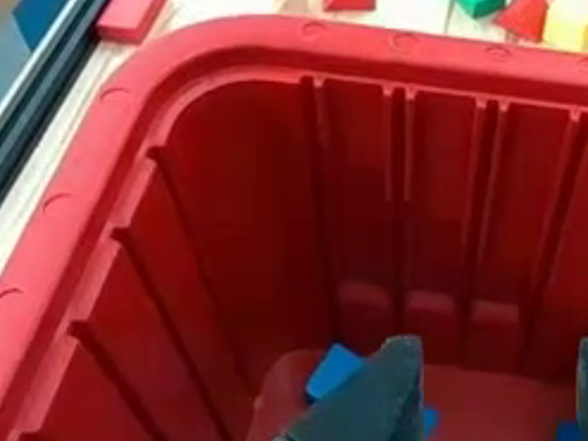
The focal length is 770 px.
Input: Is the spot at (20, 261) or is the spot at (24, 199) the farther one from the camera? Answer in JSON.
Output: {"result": "spot at (24, 199)"}
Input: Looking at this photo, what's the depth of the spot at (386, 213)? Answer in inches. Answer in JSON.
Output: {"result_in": 12.4}
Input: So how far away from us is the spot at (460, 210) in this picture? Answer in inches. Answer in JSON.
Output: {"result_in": 11.9}
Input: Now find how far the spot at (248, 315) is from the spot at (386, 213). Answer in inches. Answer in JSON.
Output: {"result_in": 3.3}
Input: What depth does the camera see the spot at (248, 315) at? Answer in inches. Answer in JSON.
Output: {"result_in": 14.1}
